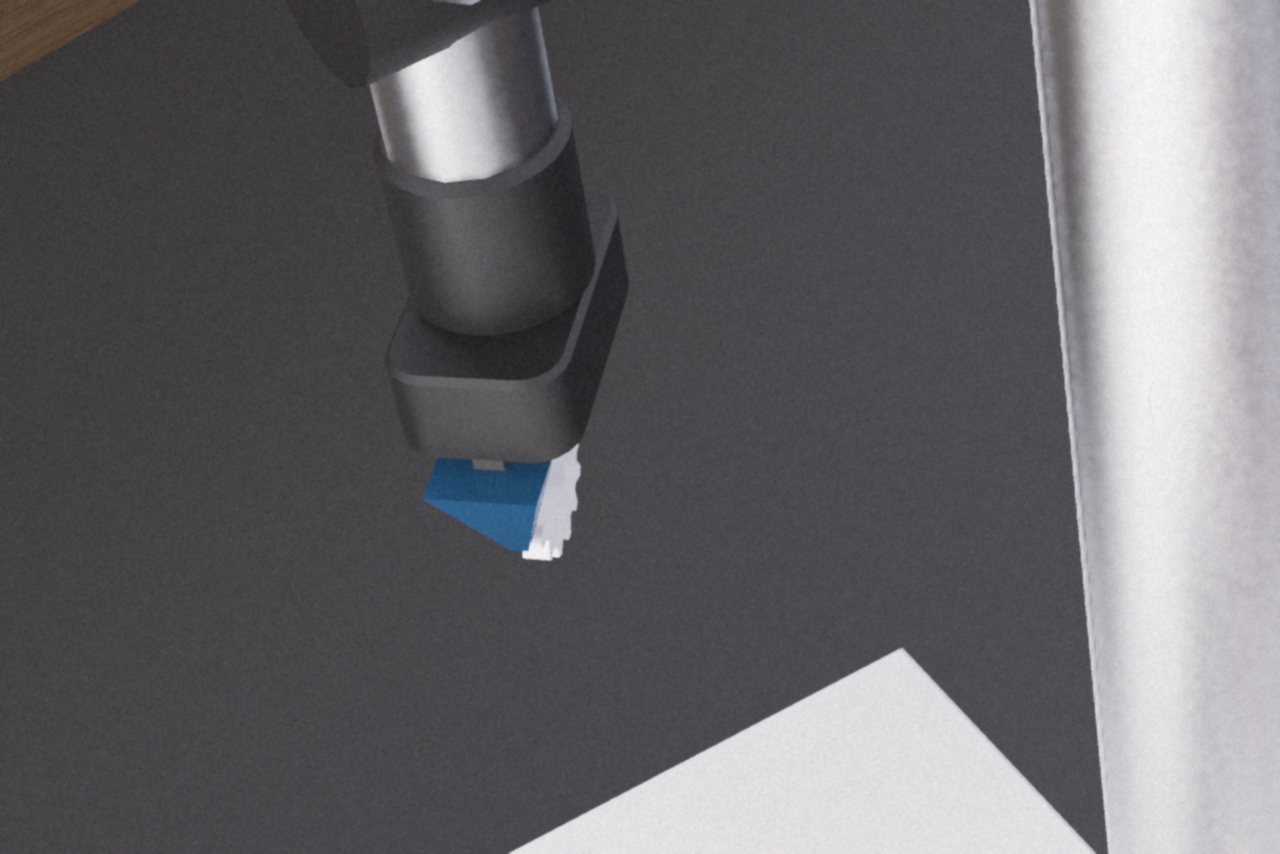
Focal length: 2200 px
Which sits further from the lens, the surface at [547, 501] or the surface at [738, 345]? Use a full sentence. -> As for the surface at [738, 345] and the surface at [547, 501], the farther away is the surface at [738, 345].
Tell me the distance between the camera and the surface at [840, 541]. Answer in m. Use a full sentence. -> Along the camera's viewing axis, the surface at [840, 541] is 2.07m out.
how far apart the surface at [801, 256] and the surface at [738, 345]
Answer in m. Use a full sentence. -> Taking depth into account, the surface at [801, 256] and the surface at [738, 345] are 0.16m apart.
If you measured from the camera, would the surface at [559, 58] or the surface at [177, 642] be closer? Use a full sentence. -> In this photo, of the surface at [559, 58] and the surface at [177, 642], the one closer to the camera is the surface at [177, 642].
